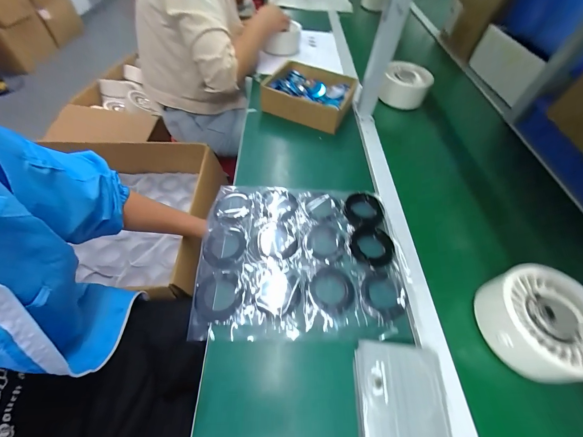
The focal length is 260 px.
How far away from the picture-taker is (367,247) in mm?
446

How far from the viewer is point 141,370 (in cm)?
42.4

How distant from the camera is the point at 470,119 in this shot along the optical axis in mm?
1043

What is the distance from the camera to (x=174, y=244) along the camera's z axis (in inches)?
28.17

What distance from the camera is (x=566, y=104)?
0.61 m

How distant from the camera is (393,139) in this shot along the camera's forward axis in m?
0.84

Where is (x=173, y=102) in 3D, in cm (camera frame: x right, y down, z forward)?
(-37.9, -37.4, 82.9)

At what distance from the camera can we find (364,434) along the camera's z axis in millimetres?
287

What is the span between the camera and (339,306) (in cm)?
38.8

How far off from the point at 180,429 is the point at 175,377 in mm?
73

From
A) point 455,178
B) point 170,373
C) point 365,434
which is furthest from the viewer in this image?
point 455,178

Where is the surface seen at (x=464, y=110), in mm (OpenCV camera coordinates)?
(722, -452, 1069)

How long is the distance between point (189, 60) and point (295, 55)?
15.36 inches

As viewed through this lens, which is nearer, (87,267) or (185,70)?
(87,267)

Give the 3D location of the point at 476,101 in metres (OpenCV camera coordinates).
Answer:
(0.751, -0.475, 1.041)

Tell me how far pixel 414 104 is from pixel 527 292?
588mm

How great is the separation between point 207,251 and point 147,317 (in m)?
0.19

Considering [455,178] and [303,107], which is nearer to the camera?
[303,107]

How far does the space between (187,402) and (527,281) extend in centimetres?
55.6

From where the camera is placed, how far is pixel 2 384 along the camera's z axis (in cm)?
25.2

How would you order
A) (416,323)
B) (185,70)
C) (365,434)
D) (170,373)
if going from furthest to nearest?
(185,70)
(170,373)
(416,323)
(365,434)

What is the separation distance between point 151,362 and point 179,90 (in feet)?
2.48

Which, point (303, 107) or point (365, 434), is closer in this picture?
point (365, 434)
